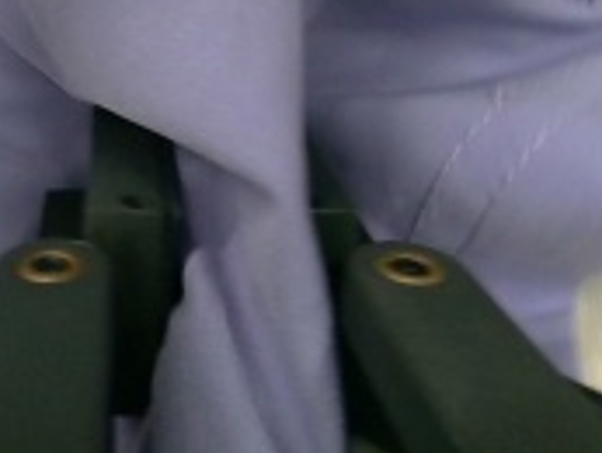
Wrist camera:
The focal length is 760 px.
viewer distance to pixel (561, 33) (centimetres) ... 12
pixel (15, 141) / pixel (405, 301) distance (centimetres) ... 6
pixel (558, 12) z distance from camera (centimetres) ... 12
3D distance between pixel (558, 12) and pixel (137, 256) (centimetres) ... 8
